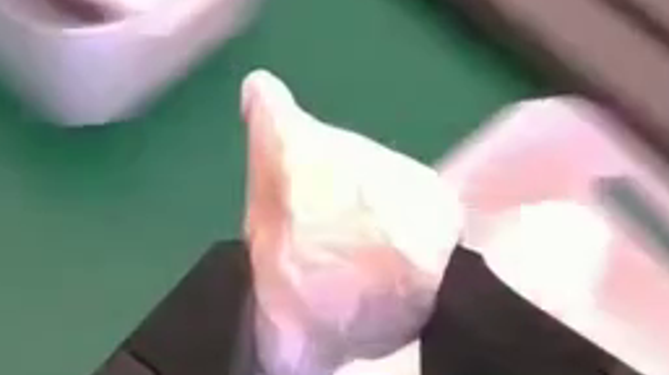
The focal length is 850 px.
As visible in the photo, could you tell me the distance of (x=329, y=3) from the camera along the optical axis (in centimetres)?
45.0

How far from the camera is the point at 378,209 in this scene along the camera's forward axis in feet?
0.356

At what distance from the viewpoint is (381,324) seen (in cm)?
10.6

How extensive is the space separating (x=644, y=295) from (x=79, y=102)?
0.254 meters

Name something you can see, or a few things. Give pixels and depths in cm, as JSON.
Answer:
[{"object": "white garlic bulb", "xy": [334, 243], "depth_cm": 10.6}]

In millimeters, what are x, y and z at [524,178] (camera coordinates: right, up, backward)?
(79, 4, -361)

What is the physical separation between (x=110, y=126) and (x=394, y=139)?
0.449 feet

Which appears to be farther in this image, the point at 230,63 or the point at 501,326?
the point at 230,63

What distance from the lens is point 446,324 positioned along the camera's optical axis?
0.092 meters

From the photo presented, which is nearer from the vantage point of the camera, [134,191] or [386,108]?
[134,191]

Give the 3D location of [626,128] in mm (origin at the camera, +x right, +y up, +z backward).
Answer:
(147, 30, -438)

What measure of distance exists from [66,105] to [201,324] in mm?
308

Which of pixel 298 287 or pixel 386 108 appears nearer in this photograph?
pixel 298 287

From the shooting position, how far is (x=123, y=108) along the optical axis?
0.377m

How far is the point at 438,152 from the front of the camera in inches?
16.47

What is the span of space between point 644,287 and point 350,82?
0.547 feet

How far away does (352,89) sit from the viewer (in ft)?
1.395

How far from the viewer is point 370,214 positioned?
108 millimetres
